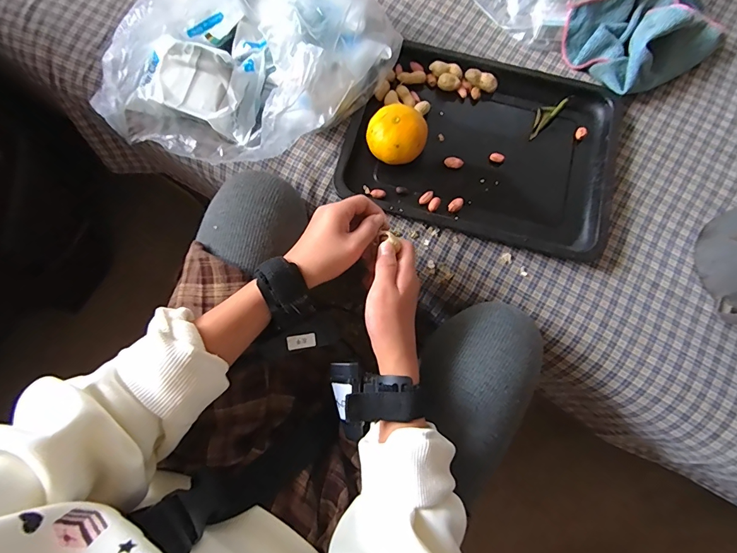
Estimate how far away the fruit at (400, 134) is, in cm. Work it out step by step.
Edges: (365, 133), (428, 133)
Physical span ~ 6.9 cm
Span in the image = 428 - 365 = 63 px
Focal length ~ 390 px
Distance from the camera = focal length * physical span / span in the image = 390 * 6.9 / 63 = 42.7 cm
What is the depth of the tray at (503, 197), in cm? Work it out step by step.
Edges: (350, 121), (612, 188)
Physical span ~ 31.5 cm
Span in the image = sqrt((612 - 350)**2 + (188 - 121)**2) = 270 px
Distance from the camera = focal length * physical span / span in the image = 390 * 31.5 / 270 = 45.5 cm
